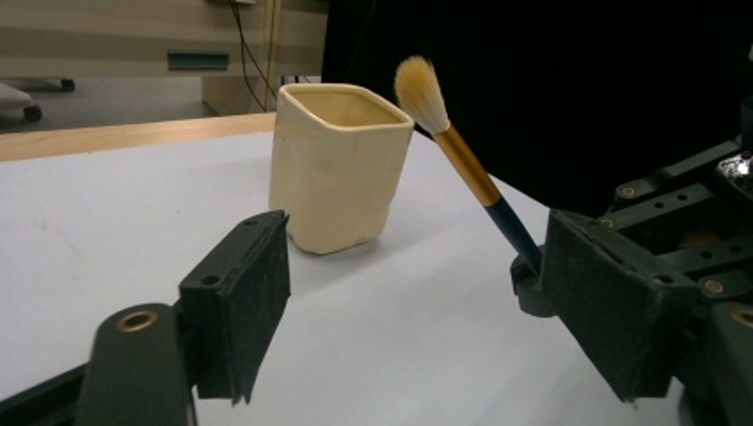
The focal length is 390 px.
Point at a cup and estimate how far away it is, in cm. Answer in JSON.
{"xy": [343, 130], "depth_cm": 23.7}
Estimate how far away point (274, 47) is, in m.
1.512
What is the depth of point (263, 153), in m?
0.417
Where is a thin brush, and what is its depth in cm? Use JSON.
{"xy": [416, 84], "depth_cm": 9.8}
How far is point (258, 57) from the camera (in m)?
1.499
